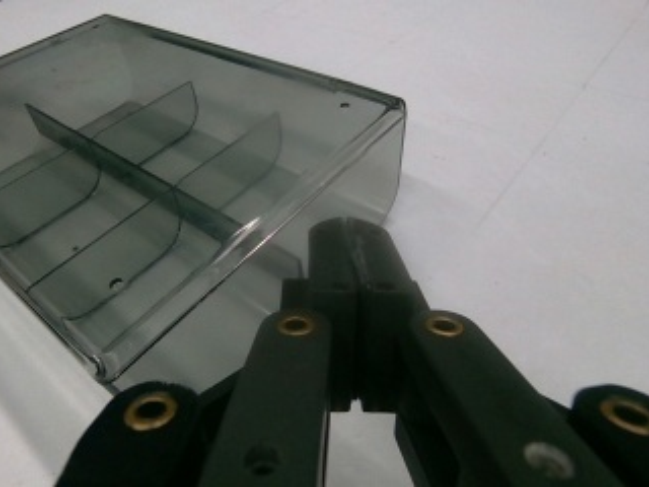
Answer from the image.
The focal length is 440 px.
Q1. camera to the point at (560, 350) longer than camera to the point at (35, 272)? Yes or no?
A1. No.

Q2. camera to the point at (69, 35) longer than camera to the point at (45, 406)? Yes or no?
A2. Yes.

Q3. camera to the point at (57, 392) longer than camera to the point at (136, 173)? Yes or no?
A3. No.

